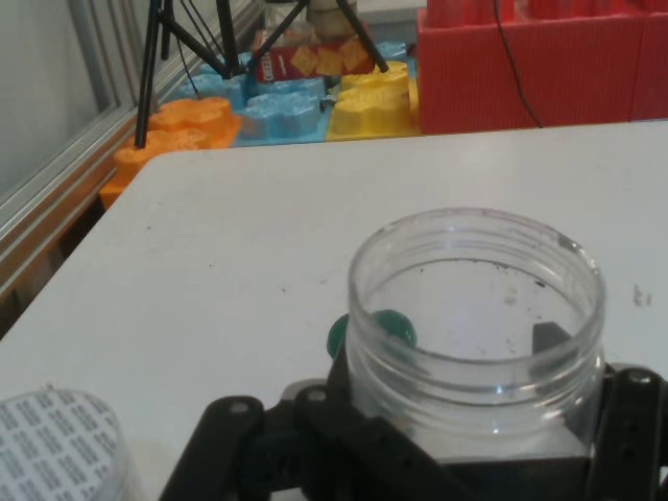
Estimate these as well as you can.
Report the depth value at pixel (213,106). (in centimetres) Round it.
In this image, the depth of pixel (213,106) is roughly 96cm.
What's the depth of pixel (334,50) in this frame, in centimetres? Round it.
The camera is separated from pixel (334,50) by 108cm.
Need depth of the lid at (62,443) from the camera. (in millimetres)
The distance between the lens and the lid at (62,443) is 185mm.
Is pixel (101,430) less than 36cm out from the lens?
Yes.
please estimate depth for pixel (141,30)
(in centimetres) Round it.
Measured from the camera, pixel (141,30) is 106cm away.
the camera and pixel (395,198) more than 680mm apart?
No.
